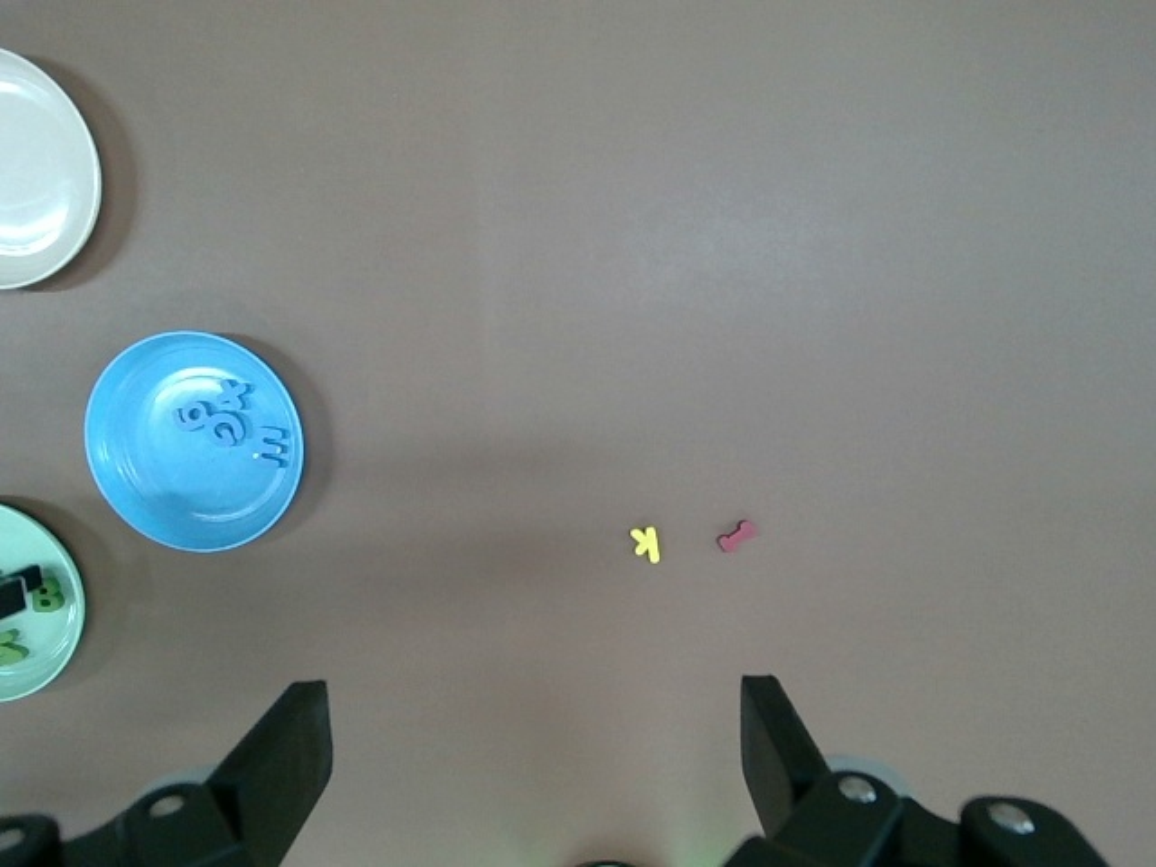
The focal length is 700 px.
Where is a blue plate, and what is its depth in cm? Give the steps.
Location: (194, 438)
Edge pixels: (85, 442), (302, 442)
Apparent size = 302 − 85 = 217 px
Physical size ≈ 19.1 cm
Distance from the camera = focal length × physical size ÷ apparent size = 700 × 19.1 ÷ 217 = 61.6 cm
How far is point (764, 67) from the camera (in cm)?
57.5
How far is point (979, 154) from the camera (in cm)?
57.9
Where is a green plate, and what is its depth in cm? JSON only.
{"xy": [38, 636], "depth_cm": 66.2}
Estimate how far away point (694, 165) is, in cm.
58.9
